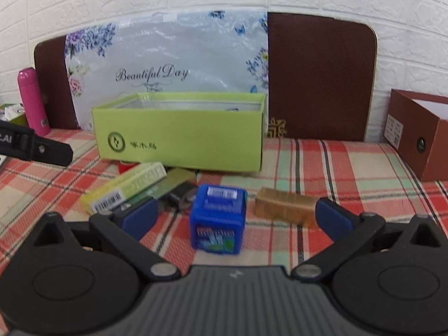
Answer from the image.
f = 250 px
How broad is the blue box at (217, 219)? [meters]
Around 0.053 m, I'd say.
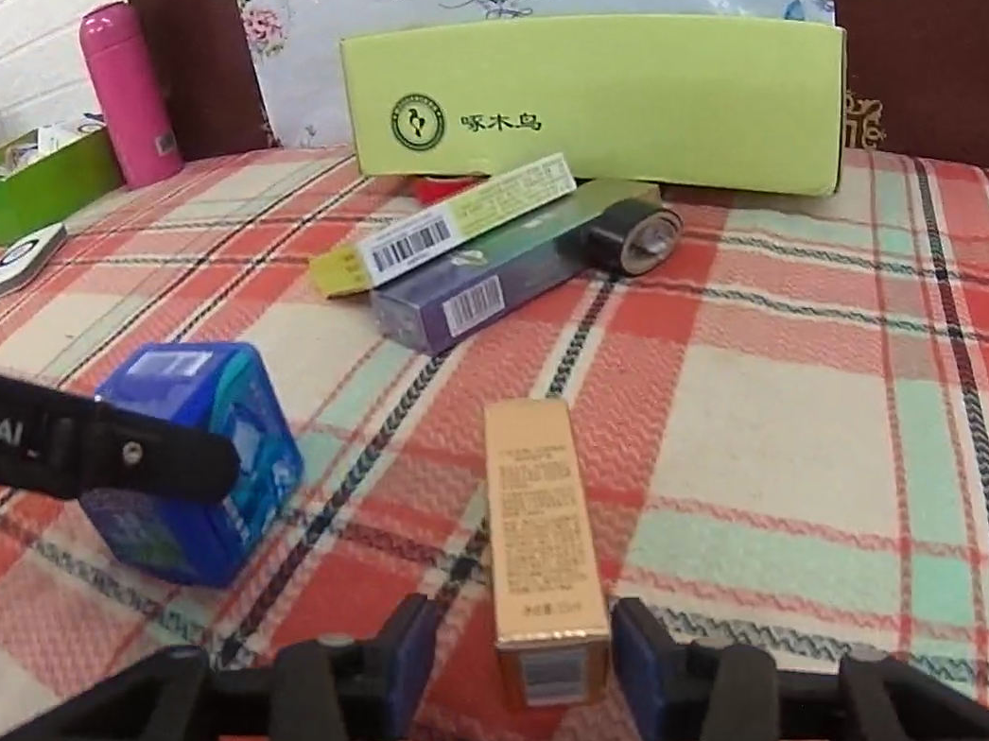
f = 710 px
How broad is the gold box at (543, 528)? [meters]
Around 0.021 m, I'd say.
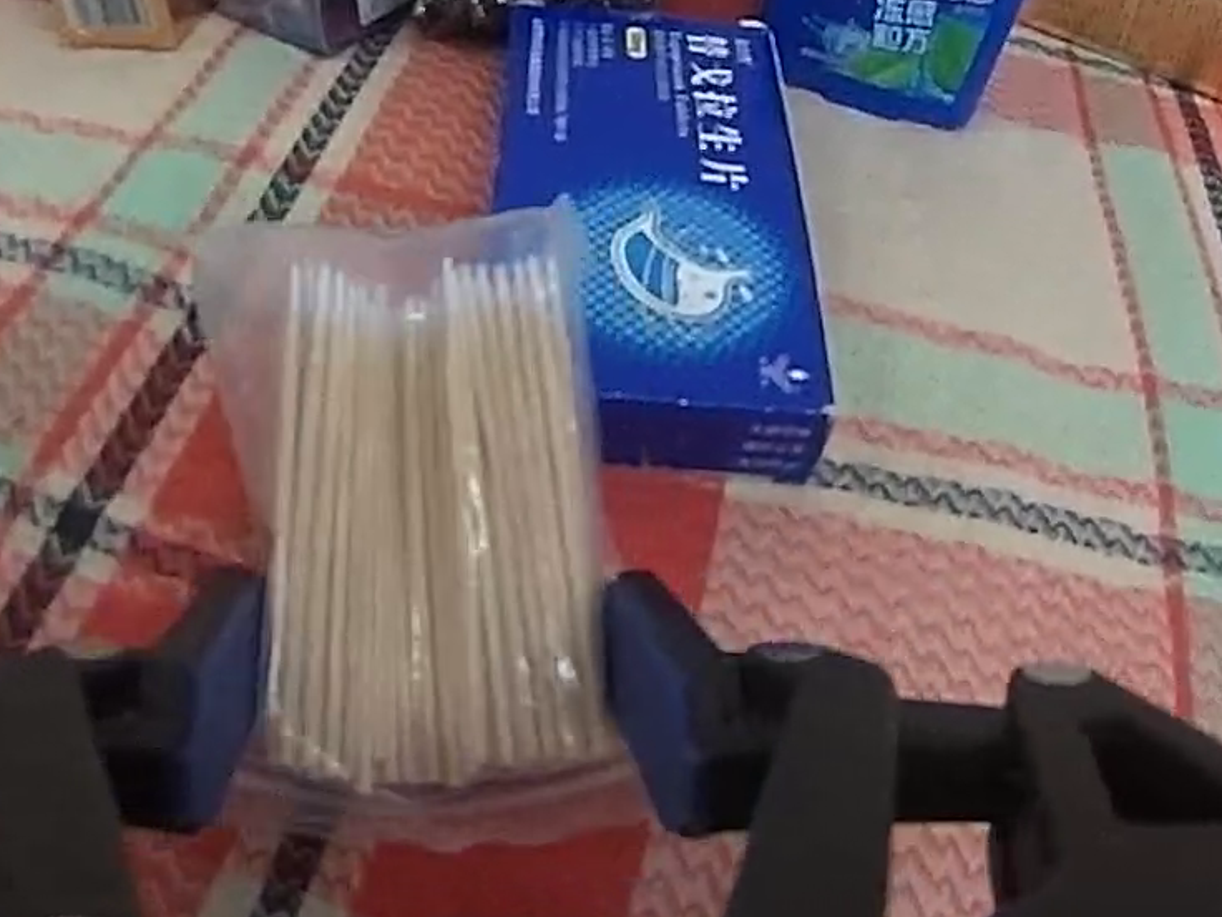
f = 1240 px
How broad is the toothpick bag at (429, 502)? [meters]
Around 0.041 m, I'd say.
